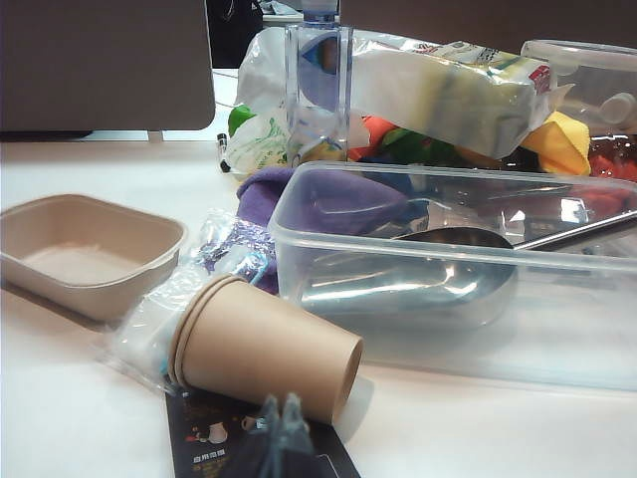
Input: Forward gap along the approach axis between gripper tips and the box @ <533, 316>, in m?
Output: About 0.163 metres.
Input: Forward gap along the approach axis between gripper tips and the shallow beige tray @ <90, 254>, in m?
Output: About 0.312 metres.
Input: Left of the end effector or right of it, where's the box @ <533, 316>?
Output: Right.
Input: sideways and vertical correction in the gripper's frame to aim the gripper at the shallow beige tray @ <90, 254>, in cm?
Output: Left 22.3 centimetres / down 14.6 centimetres.
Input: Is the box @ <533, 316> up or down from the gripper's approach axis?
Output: Down.
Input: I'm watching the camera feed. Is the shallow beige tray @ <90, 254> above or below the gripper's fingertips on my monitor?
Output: Above.
